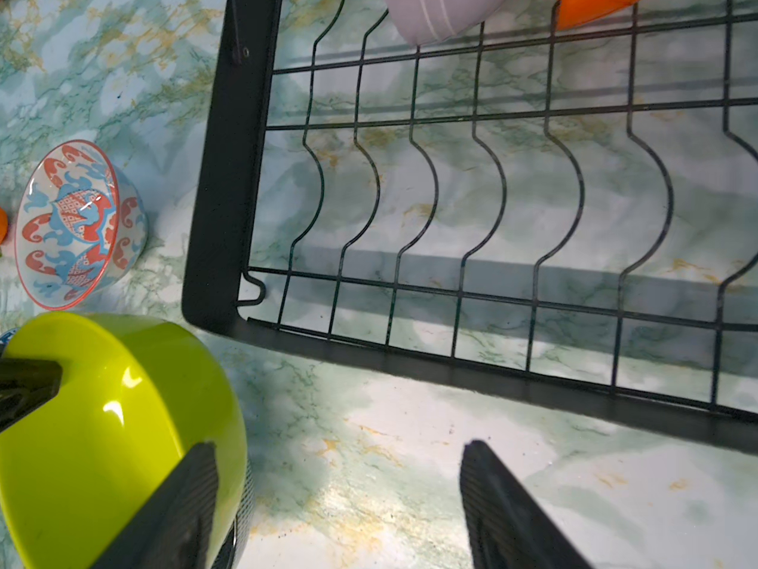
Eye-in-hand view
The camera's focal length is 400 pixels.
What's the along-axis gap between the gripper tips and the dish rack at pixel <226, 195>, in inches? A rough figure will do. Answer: It's 7 inches.
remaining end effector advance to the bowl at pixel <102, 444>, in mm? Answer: Around 62 millimetres forward.
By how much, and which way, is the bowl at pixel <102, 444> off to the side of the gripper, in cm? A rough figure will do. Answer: From here, 10 centimetres left.
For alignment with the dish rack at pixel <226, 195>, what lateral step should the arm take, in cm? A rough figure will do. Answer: About 6 centimetres left, I think.
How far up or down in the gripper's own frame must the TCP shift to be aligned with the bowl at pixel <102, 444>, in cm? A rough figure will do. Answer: It's 7 centimetres down in the gripper's frame.
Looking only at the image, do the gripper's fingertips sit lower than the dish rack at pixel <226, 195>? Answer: Yes.
